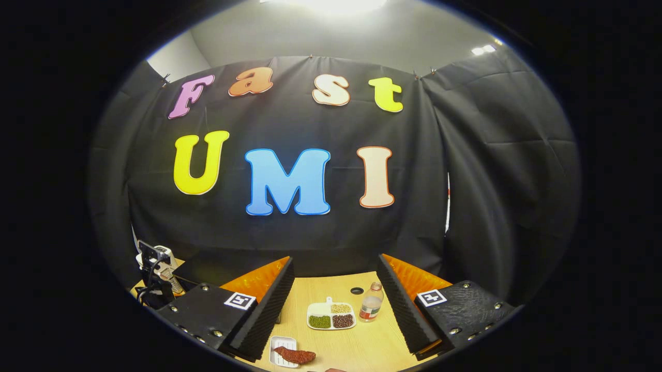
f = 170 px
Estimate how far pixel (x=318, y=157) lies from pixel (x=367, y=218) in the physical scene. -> roughly 35.5 centimeters
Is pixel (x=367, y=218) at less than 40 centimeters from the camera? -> nope
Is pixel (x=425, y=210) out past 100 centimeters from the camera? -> nope
